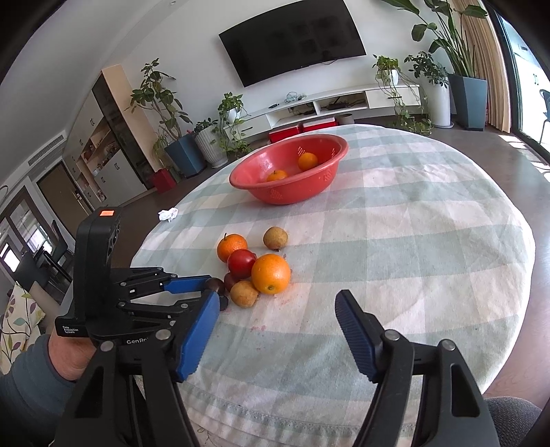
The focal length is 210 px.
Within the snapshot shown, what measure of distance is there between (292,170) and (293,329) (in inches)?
11.40

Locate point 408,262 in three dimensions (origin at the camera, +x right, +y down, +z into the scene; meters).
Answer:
(0.122, 0.022, 0.165)

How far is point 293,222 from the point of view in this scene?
26.9 centimetres

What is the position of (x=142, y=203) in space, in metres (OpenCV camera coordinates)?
(-2.070, -0.552, 2.766)

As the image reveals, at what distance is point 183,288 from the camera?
7.87 inches

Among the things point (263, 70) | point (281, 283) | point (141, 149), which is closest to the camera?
point (281, 283)

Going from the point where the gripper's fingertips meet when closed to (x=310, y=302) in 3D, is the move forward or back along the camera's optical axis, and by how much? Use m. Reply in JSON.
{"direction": "forward", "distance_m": 0.049}

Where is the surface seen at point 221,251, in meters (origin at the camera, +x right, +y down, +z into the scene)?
(-0.063, 0.015, 0.241)

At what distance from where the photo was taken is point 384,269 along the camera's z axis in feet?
0.57

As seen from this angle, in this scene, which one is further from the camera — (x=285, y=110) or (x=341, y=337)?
(x=285, y=110)

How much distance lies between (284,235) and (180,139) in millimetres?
2477

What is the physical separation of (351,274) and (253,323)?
0.10 meters

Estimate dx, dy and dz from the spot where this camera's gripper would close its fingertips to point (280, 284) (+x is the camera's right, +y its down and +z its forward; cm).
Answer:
(0.3, 0.4, 5.5)

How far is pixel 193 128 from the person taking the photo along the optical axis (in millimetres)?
2230

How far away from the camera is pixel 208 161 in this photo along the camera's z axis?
2.26 m

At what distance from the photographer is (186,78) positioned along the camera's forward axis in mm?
1802

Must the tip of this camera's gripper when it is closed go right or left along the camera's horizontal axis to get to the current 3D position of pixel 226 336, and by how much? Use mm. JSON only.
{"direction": "left", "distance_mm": 48}

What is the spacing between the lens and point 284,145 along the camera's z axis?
373mm

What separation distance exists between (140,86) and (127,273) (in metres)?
3.26

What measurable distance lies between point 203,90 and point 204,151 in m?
0.77

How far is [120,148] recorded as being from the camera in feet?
8.11

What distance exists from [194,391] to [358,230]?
23.1 cm

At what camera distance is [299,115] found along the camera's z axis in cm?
189.7

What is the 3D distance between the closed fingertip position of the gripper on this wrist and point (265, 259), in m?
0.07

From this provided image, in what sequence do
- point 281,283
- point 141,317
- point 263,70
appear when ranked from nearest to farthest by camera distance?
point 141,317, point 281,283, point 263,70

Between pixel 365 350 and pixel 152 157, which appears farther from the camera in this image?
pixel 152 157

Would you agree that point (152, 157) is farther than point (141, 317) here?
Yes
